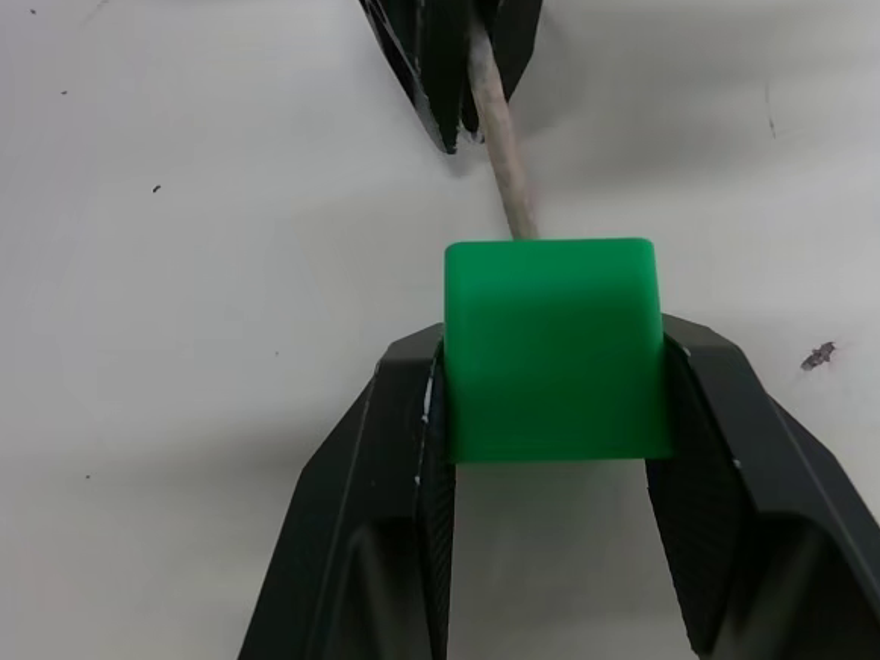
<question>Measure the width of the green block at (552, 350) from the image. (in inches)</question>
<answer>1.1 inches</answer>
